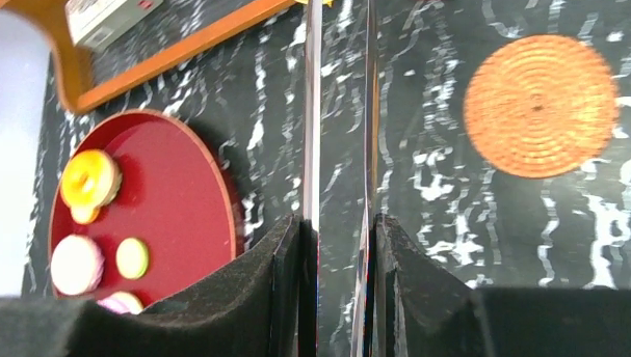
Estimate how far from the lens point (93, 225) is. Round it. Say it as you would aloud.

Fifty-nine centimetres.

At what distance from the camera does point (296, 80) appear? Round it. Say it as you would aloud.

Forty-four centimetres.

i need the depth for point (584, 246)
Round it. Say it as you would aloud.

Thirty centimetres.

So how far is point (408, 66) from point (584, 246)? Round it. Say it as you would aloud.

Twenty centimetres.

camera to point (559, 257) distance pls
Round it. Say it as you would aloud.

Thirty-one centimetres.

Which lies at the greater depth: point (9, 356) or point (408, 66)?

Point (408, 66).

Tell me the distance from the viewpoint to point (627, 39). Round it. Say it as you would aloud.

Twenty-nine centimetres.

